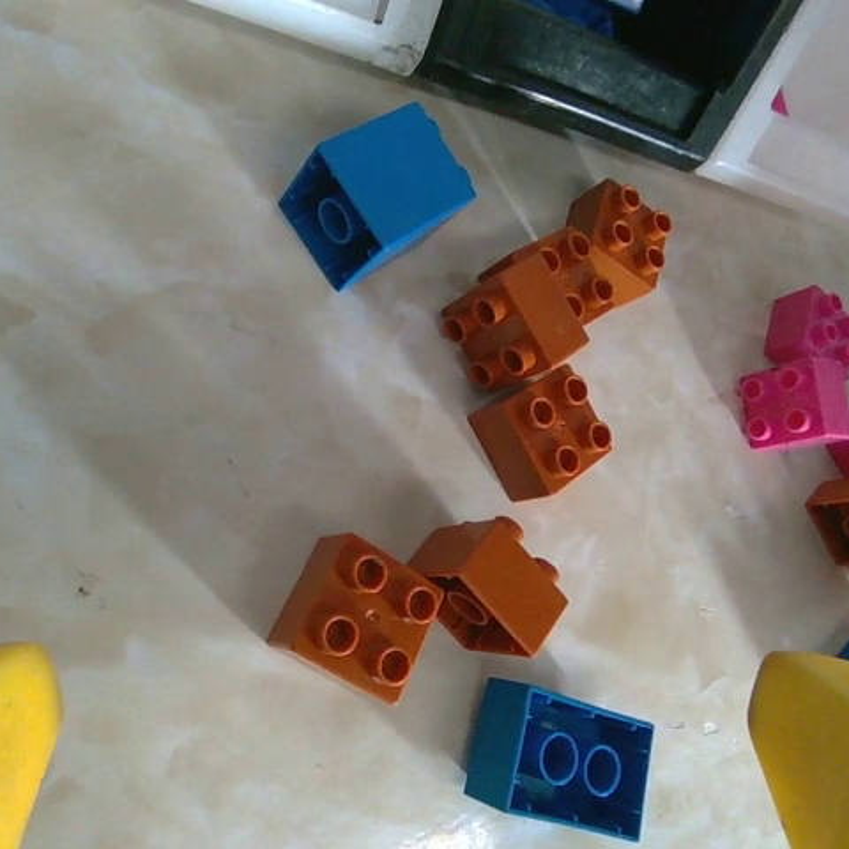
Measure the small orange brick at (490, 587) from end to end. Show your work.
Real span ≈ 4.1 cm
Opposite edges: (442, 529), (541, 647)
Span in the image = √((541 − 442)² + (647 − 529)²) = 154 px
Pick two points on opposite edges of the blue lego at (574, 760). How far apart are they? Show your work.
Real span ≈ 5.2 cm
Opposite edges: (472, 738), (647, 777)
Span in the image = √((647 − 472)² + (777 − 738)²) = 179 px
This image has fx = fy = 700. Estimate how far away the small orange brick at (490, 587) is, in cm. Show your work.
Depth = focal length × real span ÷ span in the image = 700 × 4.1 ÷ 154 = 18.6 cm
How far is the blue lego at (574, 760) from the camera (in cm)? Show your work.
Depth = focal length × real span ÷ span in the image = 700 × 5.2 ÷ 179 = 20.3 cm
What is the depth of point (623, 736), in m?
0.20
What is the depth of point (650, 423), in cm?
25.9
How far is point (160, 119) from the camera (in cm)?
19.0
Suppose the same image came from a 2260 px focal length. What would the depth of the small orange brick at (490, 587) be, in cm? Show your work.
Depth = focal length × real span ÷ span in the image = 2260 × 4.1 ÷ 154 = 60.2 cm
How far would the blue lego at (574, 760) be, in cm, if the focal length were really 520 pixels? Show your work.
Depth = focal length × real span ÷ span in the image = 520 × 5.2 ÷ 179 = 15.1 cm
